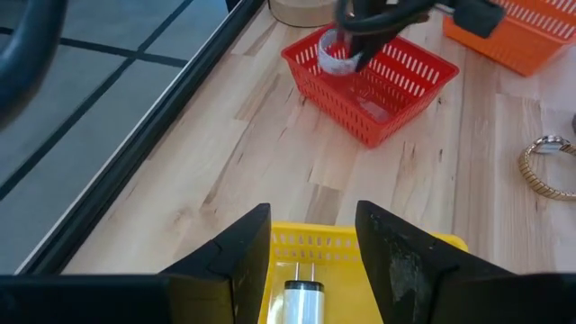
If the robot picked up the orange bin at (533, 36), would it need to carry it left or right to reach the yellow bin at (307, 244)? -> Left.
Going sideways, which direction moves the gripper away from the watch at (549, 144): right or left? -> Left.
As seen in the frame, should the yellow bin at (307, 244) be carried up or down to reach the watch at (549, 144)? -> Up.
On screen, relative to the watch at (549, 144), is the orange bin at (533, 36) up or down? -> Up.
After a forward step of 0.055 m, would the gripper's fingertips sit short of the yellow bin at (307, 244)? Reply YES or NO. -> YES.
